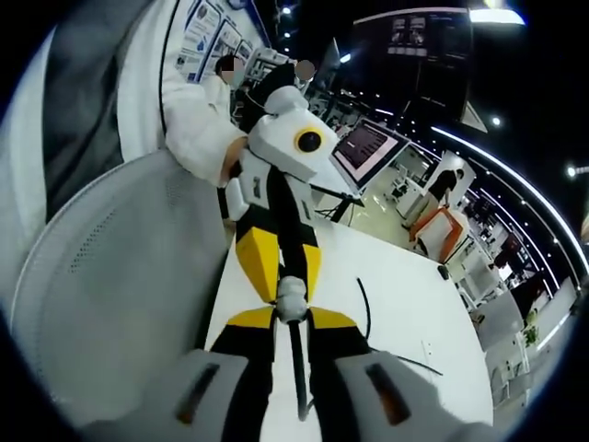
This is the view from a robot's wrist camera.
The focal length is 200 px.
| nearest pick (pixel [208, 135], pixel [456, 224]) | pixel [208, 135] |
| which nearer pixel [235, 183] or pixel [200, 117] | pixel [235, 183] |
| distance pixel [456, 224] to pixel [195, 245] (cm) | 260 |
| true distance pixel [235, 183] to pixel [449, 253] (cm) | 270 |
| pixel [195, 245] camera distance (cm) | 30 |
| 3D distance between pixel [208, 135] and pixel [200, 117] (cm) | 3 |
